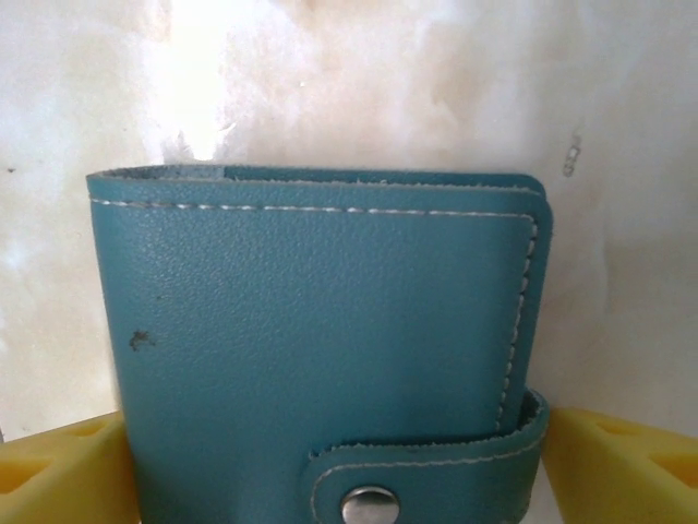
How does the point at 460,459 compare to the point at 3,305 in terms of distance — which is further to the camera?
the point at 3,305

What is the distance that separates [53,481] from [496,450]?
6.8 cm

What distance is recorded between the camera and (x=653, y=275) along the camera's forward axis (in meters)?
0.079

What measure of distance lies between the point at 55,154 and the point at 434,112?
7.1cm

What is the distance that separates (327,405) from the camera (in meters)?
0.068

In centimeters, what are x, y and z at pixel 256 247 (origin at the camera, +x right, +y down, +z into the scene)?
(-1.3, -0.3, 6.1)

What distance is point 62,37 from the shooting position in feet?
0.244

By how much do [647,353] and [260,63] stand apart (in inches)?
3.60

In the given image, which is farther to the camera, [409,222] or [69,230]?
[69,230]

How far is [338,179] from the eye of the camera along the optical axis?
7.4 cm

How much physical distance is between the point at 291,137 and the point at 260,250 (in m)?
0.026

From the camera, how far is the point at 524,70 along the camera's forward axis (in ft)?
0.232

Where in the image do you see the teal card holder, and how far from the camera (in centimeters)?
(327, 328), 6.5 centimeters

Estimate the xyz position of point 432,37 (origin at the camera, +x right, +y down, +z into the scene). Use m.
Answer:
(0.014, -0.038, 0.070)

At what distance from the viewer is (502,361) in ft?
0.220

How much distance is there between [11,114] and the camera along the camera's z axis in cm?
7.9

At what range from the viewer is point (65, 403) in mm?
98
